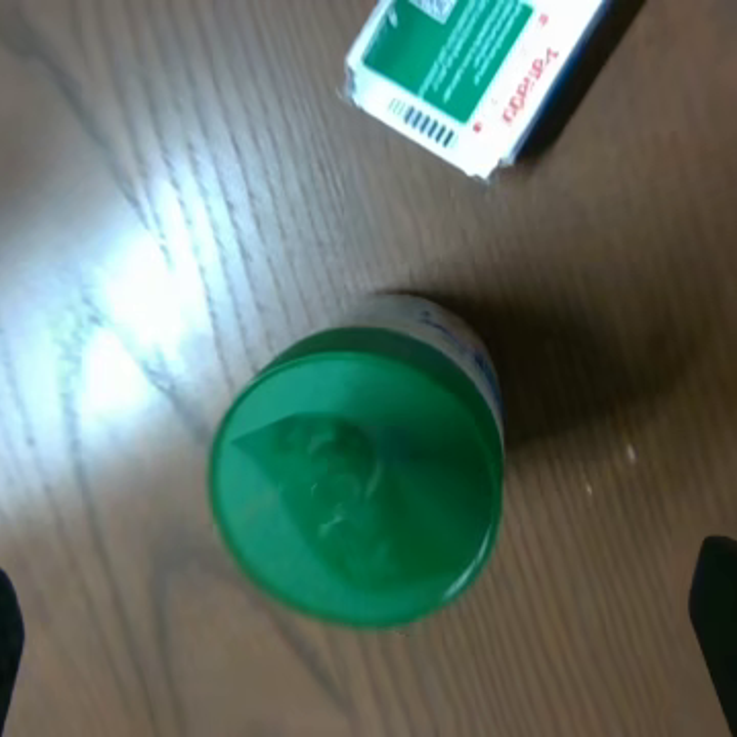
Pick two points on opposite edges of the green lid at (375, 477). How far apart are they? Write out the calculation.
Actual size ≈ 6.4 cm
Opposite edges: (211, 477), (500, 477)
Size in the image = 500 − 211 = 289 px
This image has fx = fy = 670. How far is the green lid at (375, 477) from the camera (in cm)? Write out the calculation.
Distance from the camera = focal length × actual size / size in the image = 670 × 6.4 / 289 = 14.8 cm
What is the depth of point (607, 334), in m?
0.204
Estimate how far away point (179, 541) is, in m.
0.261
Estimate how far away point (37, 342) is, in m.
0.253
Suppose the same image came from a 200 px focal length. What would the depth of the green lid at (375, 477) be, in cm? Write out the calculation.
Distance from the camera = focal length × actual size / size in the image = 200 × 6.4 / 289 = 4.4 cm
